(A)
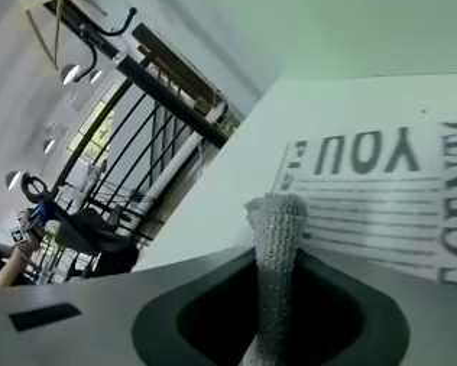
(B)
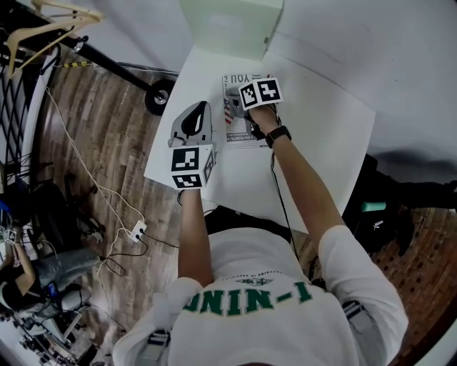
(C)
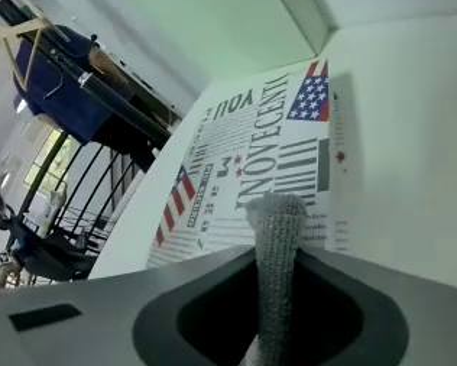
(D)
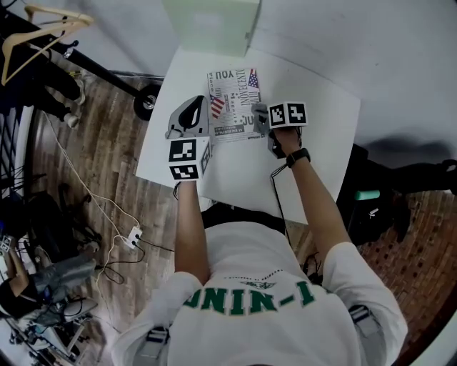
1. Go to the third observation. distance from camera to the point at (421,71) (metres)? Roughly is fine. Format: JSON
{"estimate_m": 0.12}
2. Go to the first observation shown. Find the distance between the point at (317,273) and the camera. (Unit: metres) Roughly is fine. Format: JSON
{"estimate_m": 0.08}
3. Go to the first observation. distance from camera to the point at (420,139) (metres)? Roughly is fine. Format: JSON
{"estimate_m": 0.08}
